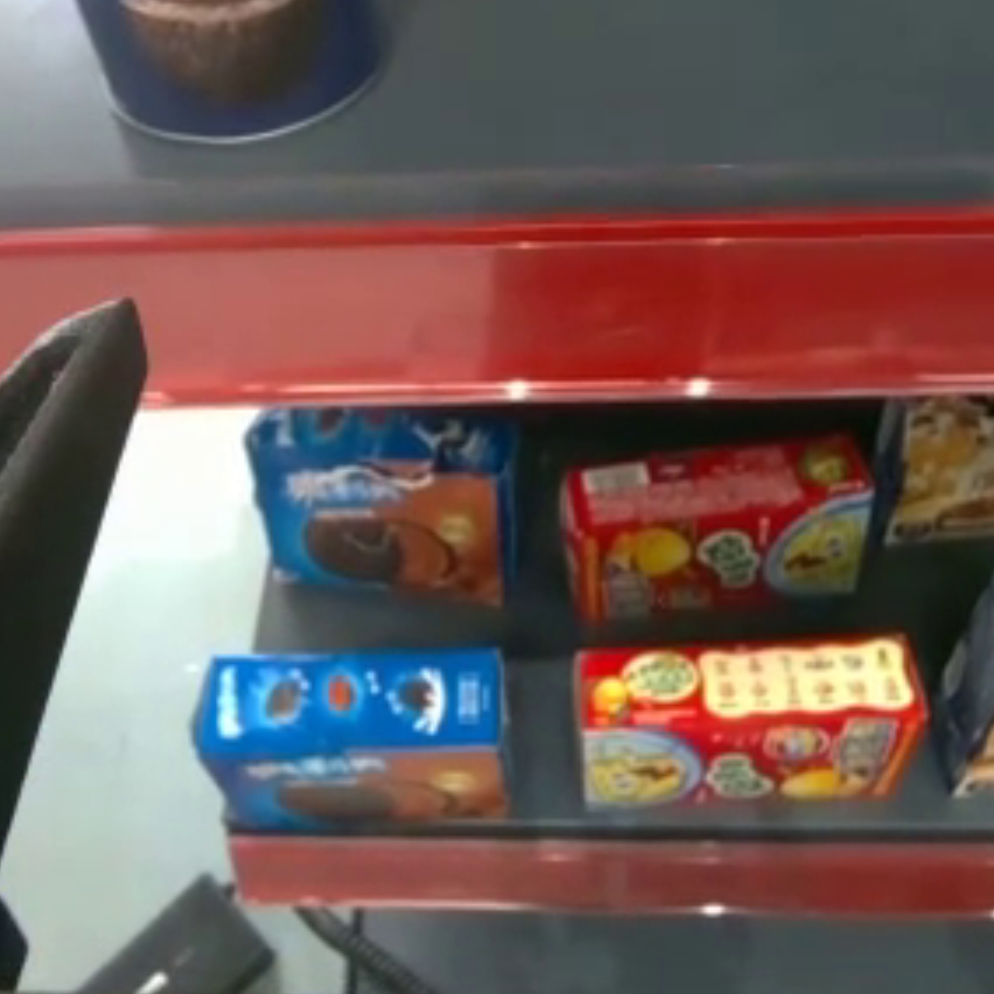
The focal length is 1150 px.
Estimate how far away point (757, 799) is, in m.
0.506
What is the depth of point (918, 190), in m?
0.234
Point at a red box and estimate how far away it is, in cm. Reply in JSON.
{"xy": [757, 719], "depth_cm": 46.7}
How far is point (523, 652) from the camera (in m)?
0.566
